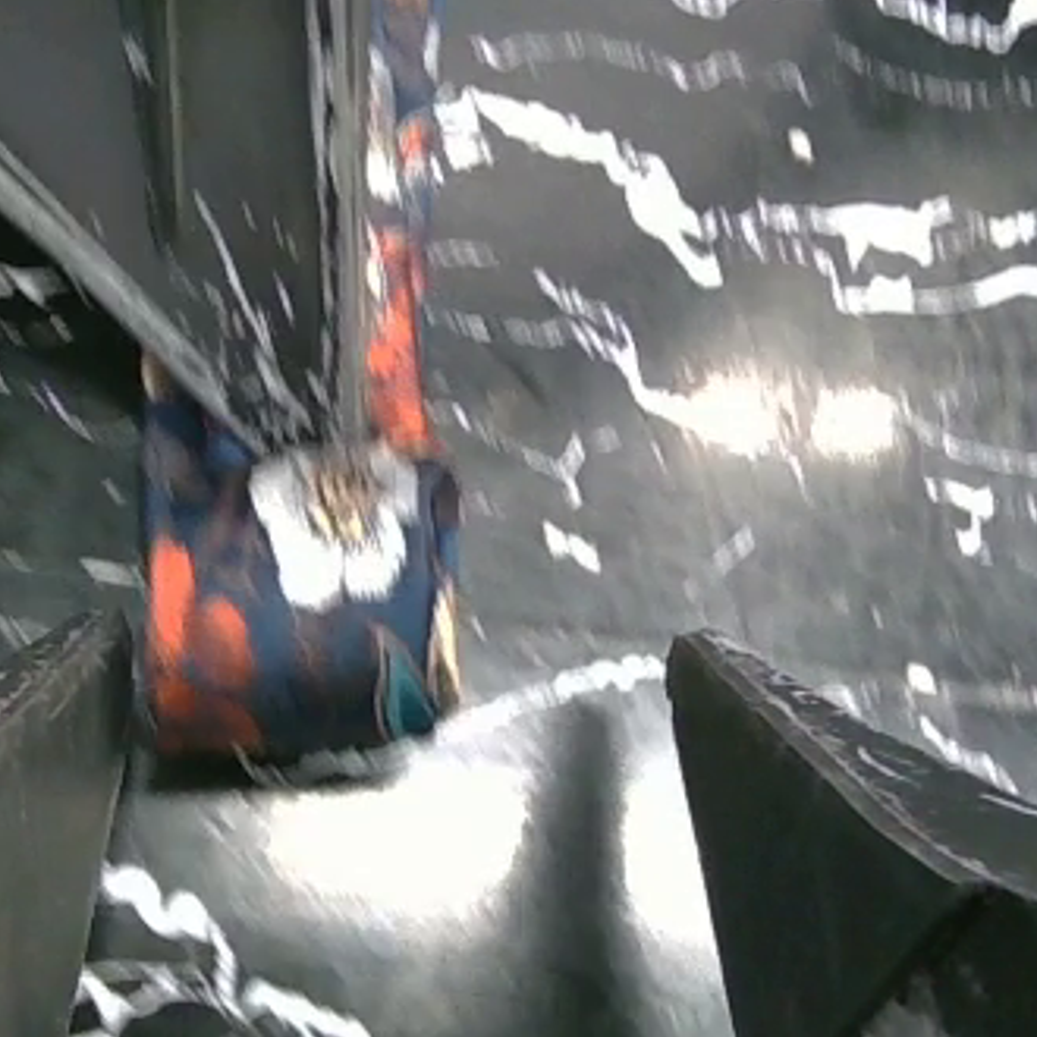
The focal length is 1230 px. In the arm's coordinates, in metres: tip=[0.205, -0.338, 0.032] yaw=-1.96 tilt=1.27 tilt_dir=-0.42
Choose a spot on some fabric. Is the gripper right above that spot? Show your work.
Fabric: at (306, 560)
Where the gripper would land: (410, 660)
Offset right in the image ~ -0.014 m
Offset up in the image ~ 0.005 m
Image right, in the arm's axes = (cos(yaw), sin(yaw)) = (cos(-1.96), sin(-1.96)) = (-0.379, -0.925)
Image up, in the arm's axes = (-sin(yaw), cos(yaw)) = (0.925, -0.379)
Move = offset right * image right + offset up * image up = -0.014 * (-0.379, -0.925) + 0.005 * (0.925, -0.379) = (0.010, 0.011) m
Target = tip + move = (0.205, -0.338) + (0.010, 0.011) = (0.215, -0.327) m
Length of the move = sqrt(0.010**2 + 0.011**2) = 0.015 m
Lined up (within 0.02 m)? 0.015 < 0.02, so yes
